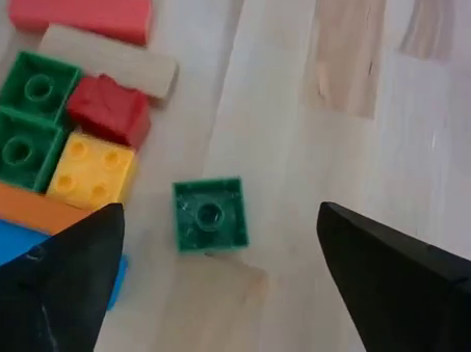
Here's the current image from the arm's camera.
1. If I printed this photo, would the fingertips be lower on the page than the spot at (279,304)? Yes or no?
no
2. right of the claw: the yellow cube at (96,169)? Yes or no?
no
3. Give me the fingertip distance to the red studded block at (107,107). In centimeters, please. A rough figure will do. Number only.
8
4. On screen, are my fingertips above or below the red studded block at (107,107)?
below
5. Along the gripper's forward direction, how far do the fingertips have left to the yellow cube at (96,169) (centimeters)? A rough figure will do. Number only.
5
